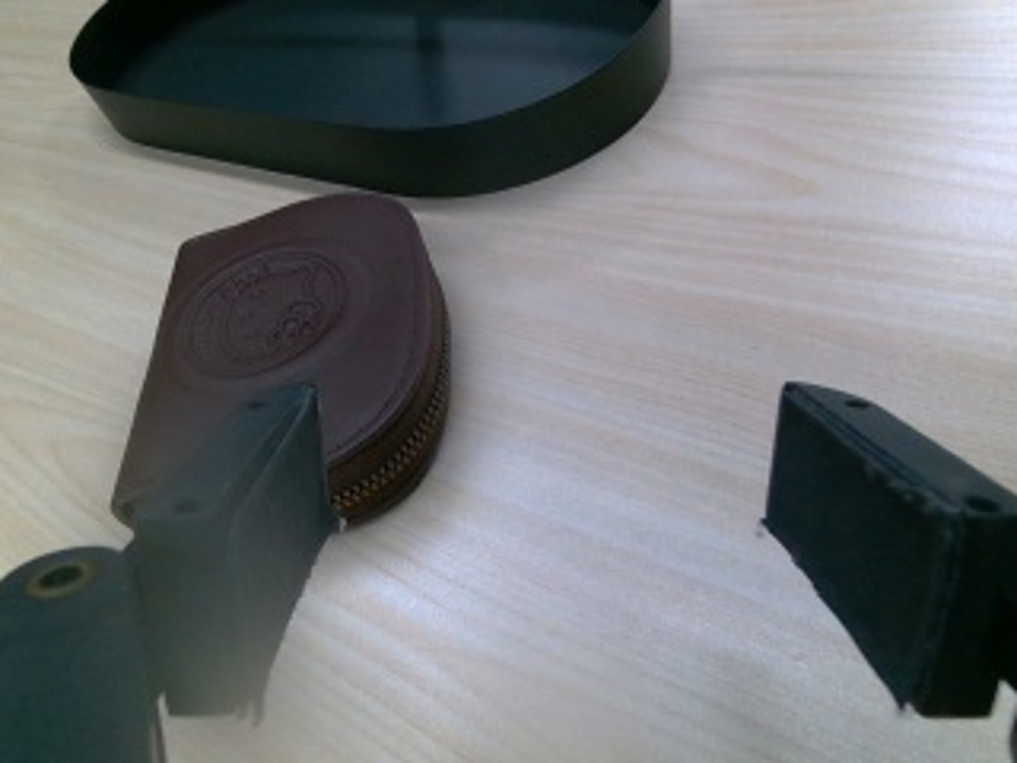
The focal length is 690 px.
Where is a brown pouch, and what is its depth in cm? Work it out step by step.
Position in the image: (303, 294)
Edge pixels: (155, 358), (447, 354)
Apparent size = √((447 − 155)² + (358 − 354)²) = 292 px
Physical size ≈ 8.4 cm
Depth = focal length × physical size / apparent size = 690 × 8.4 / 292 = 19.8 cm
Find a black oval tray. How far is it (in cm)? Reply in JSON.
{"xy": [398, 96], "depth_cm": 29.3}
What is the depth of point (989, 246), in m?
0.19
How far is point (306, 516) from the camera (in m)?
0.10
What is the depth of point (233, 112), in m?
0.26
